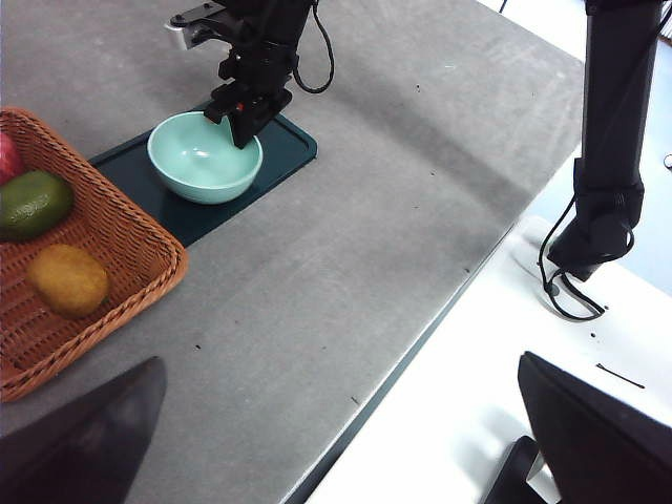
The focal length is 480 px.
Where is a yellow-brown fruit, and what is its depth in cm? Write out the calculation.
Pixel: (68, 279)
Opposite edges: (41, 251), (97, 308)
Size in pixels = √((97 − 41)² + (308 − 251)²) = 80 px
Physical size ≈ 6.9 cm
Depth = focal length × physical size ÷ size in pixels = 480 × 6.9 ÷ 80 = 41.4 cm
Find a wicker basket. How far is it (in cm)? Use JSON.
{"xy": [135, 246], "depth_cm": 46.8}
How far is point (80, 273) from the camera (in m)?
0.42
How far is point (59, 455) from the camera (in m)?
0.08
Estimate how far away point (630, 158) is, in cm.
46.9
